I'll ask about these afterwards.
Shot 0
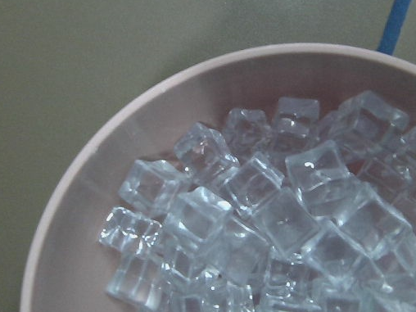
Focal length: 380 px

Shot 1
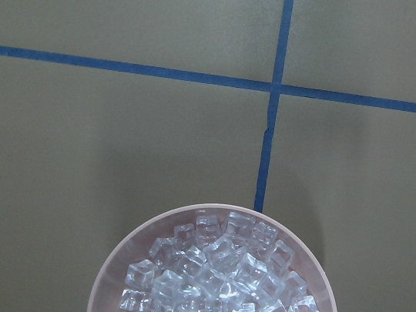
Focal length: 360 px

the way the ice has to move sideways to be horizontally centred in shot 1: right.
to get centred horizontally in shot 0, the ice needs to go right.
